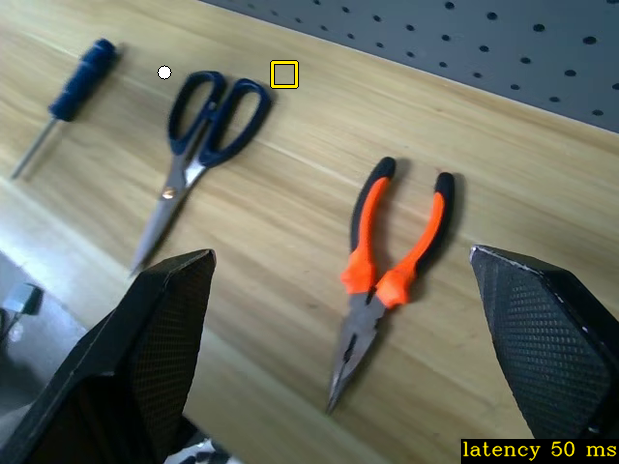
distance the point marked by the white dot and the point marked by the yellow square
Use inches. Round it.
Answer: About 4 inches.
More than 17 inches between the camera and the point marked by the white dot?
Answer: No.
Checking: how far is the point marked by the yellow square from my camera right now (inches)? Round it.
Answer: About 12 inches.
